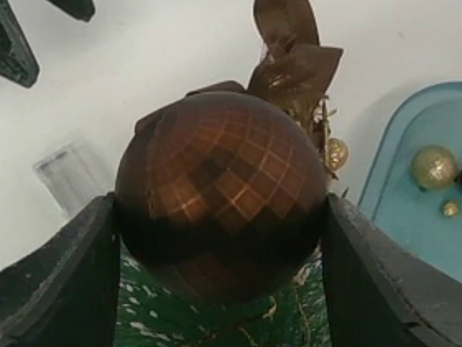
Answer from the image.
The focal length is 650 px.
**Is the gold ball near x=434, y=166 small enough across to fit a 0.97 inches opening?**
No.

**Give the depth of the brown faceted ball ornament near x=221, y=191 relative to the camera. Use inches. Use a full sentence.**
The distance between the lens and the brown faceted ball ornament near x=221, y=191 is 5.2 inches.

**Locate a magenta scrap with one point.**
I don't see the magenta scrap anywhere in the frame.

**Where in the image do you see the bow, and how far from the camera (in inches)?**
x=290, y=51, 10.3 inches

